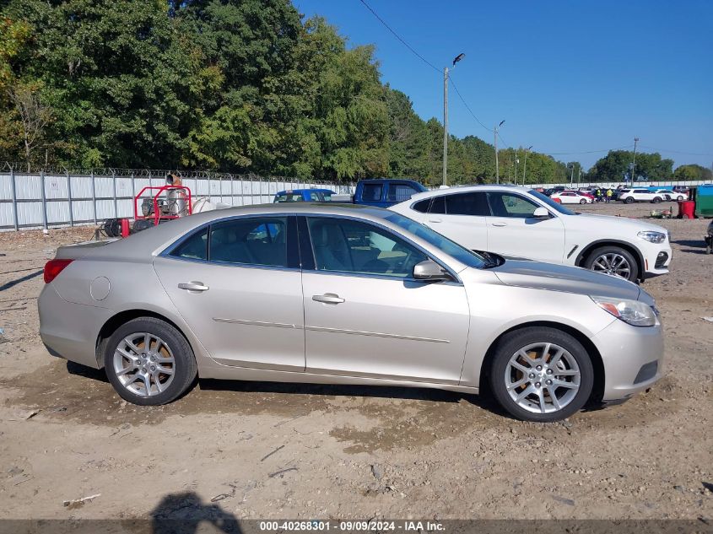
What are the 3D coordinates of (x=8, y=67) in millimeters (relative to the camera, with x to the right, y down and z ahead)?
(-15956, -9156, 25641)

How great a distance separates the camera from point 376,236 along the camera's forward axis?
4.38m

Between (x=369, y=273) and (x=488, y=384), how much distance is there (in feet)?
4.35

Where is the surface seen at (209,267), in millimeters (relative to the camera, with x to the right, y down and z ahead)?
(-1161, 0, 4430)

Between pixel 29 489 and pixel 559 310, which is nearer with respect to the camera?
pixel 29 489

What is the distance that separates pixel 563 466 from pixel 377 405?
151cm

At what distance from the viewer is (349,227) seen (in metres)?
4.48

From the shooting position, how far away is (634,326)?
3.99 metres

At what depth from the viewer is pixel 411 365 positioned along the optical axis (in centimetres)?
413

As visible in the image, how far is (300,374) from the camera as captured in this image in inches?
170

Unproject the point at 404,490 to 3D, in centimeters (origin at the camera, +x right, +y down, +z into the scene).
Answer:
(28, 131, 327)

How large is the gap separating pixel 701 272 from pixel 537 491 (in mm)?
9342

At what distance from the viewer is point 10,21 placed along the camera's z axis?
1038 inches

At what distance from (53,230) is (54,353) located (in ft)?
63.2

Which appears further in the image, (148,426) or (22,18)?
(22,18)

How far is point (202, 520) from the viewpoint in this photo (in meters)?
3.03

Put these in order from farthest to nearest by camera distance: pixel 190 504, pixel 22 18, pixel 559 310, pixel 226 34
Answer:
pixel 226 34, pixel 22 18, pixel 559 310, pixel 190 504

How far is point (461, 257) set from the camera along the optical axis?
4.43m

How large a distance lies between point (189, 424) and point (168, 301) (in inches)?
37.6

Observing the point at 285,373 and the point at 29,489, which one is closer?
the point at 29,489

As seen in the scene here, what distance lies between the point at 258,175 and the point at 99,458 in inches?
1469

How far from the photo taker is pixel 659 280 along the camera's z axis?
32.2 ft

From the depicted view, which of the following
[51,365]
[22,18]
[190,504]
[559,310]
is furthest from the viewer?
[22,18]
